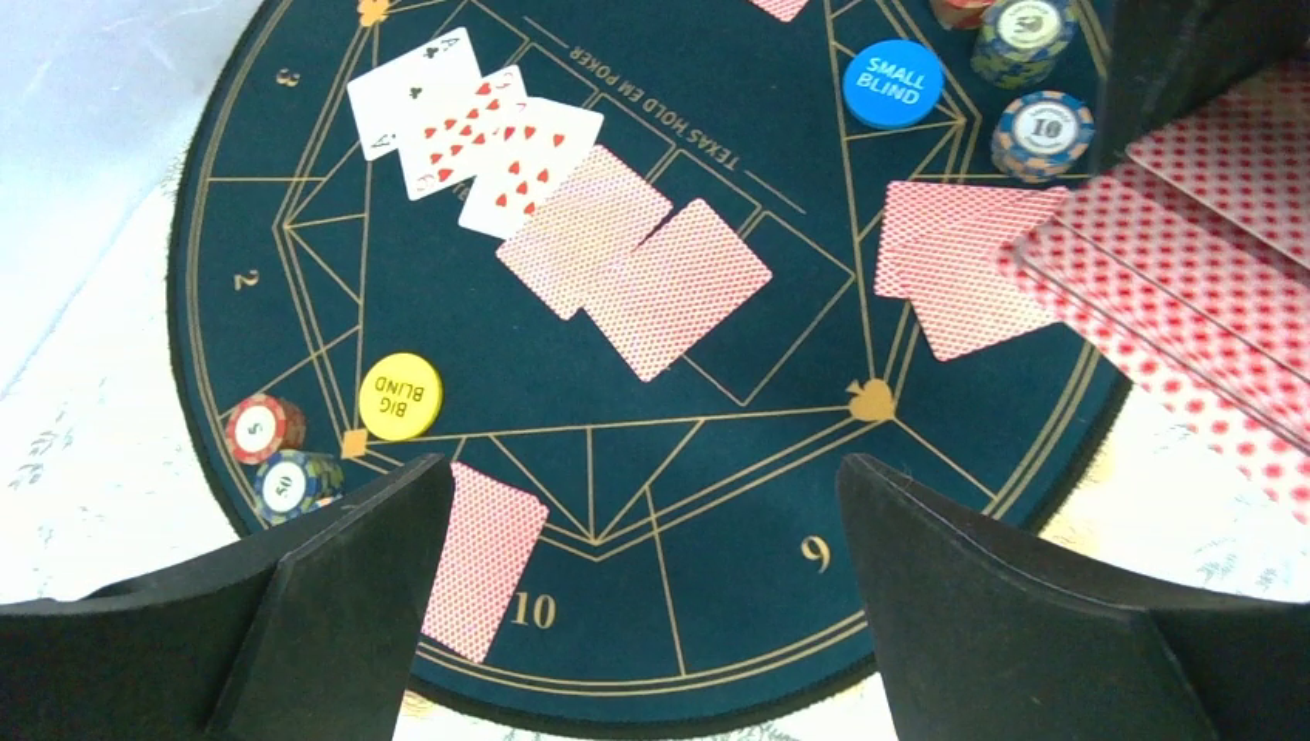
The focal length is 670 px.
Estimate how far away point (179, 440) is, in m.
0.42
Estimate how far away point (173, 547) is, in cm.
40.2
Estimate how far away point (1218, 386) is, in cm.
9.4
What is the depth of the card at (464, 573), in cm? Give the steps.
True size ≈ 8.8 cm
Endpoints: (436, 639), (503, 484)
Apparent size = √((503 - 436)² + (639 - 484)²) = 169 px
Distance from the camera = focal length · true size / apparent size = 670 · 8.8 / 169 = 34.9 cm
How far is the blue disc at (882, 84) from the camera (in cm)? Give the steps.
True size ≈ 5.0 cm
Endpoints: (844, 84), (943, 84)
Apparent size = 943 - 844 = 99 px
Distance from the camera = focal length · true size / apparent size = 670 · 5.0 / 99 = 33.8 cm
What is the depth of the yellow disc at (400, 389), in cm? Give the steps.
True size ≈ 4.9 cm
Endpoints: (400, 354), (400, 439)
Apparent size = 439 - 354 = 85 px
Distance from the camera = focal length · true size / apparent size = 670 · 4.9 / 85 = 38.6 cm
